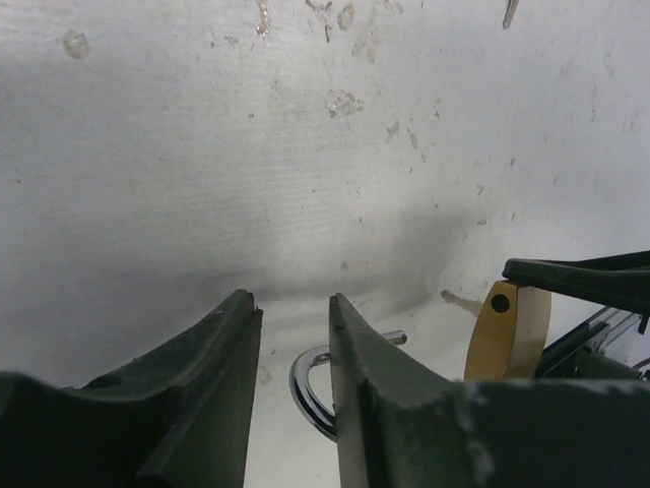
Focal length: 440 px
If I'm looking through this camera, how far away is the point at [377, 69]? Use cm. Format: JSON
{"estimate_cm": 19.0}
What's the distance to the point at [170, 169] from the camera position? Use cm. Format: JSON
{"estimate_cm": 14.2}
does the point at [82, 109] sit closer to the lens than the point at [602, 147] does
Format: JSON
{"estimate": true}
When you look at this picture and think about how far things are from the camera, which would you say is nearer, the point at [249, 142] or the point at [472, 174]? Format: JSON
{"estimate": "point at [249, 142]"}
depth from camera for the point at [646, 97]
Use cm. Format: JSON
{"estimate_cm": 43.2}
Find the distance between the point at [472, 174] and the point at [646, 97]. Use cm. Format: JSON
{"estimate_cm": 29.4}
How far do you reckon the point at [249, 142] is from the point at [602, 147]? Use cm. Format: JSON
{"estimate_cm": 36.2}
